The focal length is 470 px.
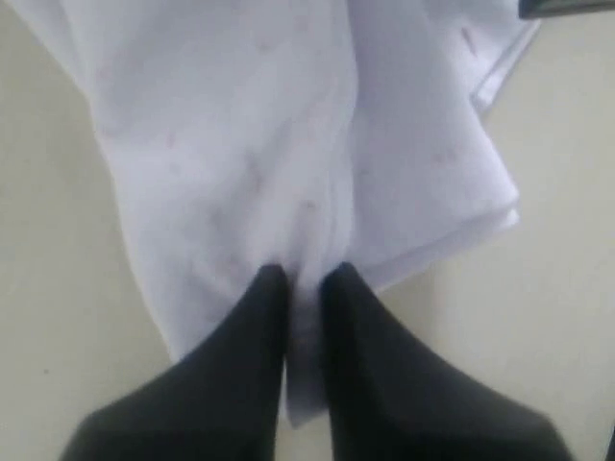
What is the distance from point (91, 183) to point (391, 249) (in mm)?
87

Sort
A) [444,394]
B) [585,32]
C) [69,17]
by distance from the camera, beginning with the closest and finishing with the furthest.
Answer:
[444,394], [69,17], [585,32]

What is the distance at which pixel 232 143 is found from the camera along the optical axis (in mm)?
134

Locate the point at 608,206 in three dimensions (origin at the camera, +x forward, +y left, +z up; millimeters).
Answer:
(158, -100, 1)

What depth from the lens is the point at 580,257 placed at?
0.155m

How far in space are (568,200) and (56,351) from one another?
15.8 cm

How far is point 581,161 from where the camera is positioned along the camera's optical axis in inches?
6.13

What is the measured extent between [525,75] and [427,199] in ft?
0.172

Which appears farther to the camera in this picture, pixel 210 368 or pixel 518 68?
pixel 518 68

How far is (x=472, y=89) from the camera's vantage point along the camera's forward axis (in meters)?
0.147

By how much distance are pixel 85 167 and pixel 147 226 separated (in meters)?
0.023

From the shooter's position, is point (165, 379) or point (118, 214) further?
point (118, 214)

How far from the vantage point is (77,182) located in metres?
0.129

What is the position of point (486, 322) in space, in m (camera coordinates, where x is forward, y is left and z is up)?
(0.149, -0.057, -0.035)

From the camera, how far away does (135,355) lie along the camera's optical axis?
131mm

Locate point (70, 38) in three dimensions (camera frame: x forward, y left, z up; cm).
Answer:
(12.7, 6.2, 4.5)

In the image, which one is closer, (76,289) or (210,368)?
(210,368)

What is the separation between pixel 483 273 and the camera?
0.149 meters

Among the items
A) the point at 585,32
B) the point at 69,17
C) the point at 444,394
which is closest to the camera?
the point at 444,394

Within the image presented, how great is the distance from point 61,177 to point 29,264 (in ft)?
0.079

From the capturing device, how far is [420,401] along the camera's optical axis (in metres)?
0.067

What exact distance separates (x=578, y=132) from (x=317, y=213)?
92 millimetres

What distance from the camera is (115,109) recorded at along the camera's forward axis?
128 mm
